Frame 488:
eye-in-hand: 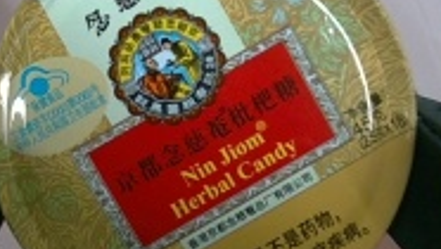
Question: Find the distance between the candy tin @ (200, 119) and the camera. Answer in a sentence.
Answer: The distance between the camera and the candy tin @ (200, 119) comes out to 7.7 centimeters.

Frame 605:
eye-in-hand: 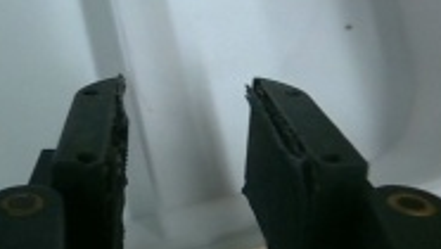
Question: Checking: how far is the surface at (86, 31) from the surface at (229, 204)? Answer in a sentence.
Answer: The distance of the surface at (86, 31) from the surface at (229, 204) is about 5.8 centimeters.

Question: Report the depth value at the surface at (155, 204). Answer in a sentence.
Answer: In camera coordinates, the surface at (155, 204) has a depth of 13.5 centimeters.

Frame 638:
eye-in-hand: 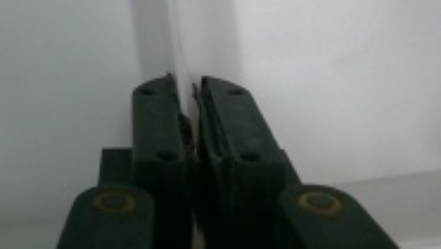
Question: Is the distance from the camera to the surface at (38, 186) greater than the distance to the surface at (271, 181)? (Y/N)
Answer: Y.

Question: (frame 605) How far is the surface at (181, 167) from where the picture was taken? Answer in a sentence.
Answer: The range from the camera to the surface at (181, 167) is 13.5 centimeters.

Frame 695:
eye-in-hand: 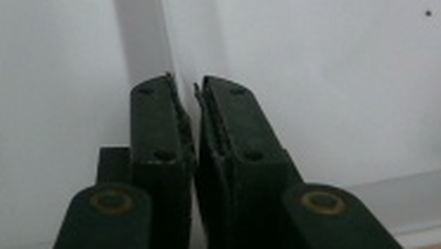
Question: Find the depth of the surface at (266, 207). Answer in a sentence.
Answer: As far as I can tell, the surface at (266, 207) is 8.3 centimeters from the camera.

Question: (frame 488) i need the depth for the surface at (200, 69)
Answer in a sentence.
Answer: The distance between the camera and the surface at (200, 69) comes out to 7.7 centimeters.

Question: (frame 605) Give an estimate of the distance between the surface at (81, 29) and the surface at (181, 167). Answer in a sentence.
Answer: The distance of the surface at (81, 29) from the surface at (181, 167) is about 4.4 centimeters.

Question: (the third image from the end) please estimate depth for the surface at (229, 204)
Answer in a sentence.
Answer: The camera is separated from the surface at (229, 204) by 13.8 centimeters.

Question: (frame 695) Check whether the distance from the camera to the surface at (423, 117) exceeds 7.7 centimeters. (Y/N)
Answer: Y.

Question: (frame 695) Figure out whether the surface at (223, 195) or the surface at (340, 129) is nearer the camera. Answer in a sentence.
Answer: Of the surface at (340, 129) and the surface at (223, 195), the one in front from the camera's view is the surface at (223, 195).

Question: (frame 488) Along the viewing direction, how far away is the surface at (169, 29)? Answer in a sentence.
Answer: The scene depth at the surface at (169, 29) is 7.6 centimeters.

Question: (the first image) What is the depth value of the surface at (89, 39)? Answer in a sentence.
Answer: The picture puts the surface at (89, 39) at a depth of 7.4 centimeters.

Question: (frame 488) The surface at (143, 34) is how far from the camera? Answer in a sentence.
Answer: The distance between the camera and the surface at (143, 34) comes out to 7.5 centimeters.

